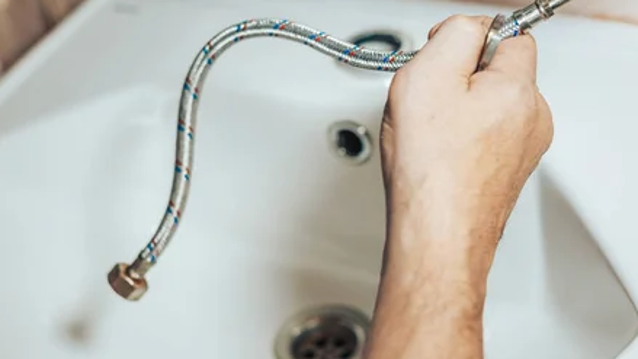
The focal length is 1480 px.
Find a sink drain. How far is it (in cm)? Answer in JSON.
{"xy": [323, 342], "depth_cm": 98.7}
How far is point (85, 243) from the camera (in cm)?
99.6
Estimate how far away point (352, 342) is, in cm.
98.7
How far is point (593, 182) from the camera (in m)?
0.850
